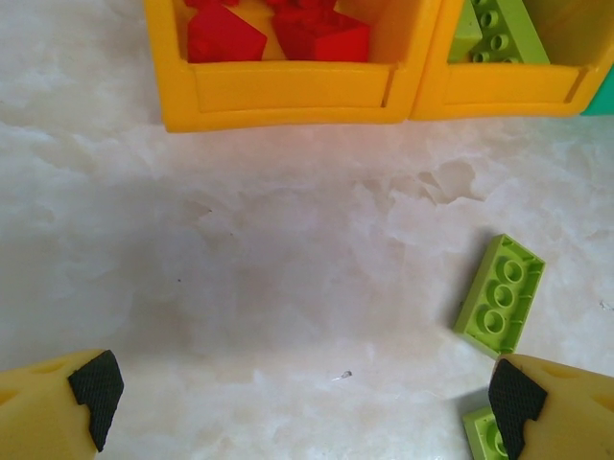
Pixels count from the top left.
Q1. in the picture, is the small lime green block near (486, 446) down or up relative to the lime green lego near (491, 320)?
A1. Down.

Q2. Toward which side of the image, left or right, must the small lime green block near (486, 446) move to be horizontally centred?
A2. Left.

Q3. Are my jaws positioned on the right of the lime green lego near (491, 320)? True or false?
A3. False.

